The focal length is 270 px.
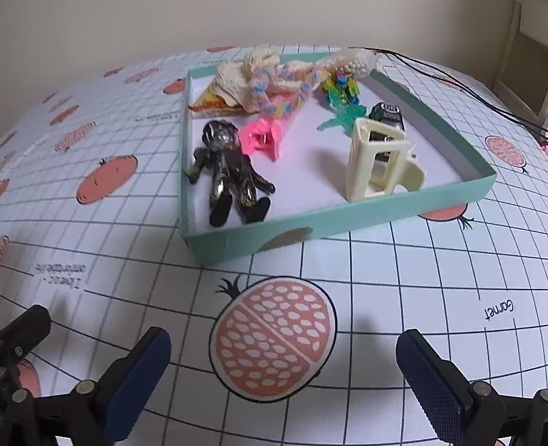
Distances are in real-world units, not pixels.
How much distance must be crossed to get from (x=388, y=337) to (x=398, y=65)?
46.1cm

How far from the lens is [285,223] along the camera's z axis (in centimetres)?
14.3

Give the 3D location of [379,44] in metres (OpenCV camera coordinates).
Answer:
(0.229, -0.402, 0.475)

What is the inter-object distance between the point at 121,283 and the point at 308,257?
121 millimetres

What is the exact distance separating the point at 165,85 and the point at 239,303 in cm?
40.2

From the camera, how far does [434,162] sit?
8.21 inches

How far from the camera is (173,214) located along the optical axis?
186 mm

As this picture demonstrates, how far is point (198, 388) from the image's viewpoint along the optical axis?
0.11 meters

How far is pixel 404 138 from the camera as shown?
14.8 centimetres

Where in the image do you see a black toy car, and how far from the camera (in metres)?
(387,114), 0.208 metres

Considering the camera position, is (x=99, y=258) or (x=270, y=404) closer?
(x=270, y=404)

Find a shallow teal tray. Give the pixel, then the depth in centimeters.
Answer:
[320, 225], 15.3 centimeters

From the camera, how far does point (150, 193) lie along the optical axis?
205 millimetres

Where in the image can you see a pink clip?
[263, 139]

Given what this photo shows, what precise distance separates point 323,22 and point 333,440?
0.66 metres

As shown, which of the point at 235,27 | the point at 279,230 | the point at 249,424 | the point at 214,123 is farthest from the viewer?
the point at 235,27

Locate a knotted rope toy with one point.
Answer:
(263,79)

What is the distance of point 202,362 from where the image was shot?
4.76 inches

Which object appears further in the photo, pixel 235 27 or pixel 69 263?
pixel 235 27

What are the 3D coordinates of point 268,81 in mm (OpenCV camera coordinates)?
(-6, -132, 230)

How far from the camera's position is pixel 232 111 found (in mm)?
259
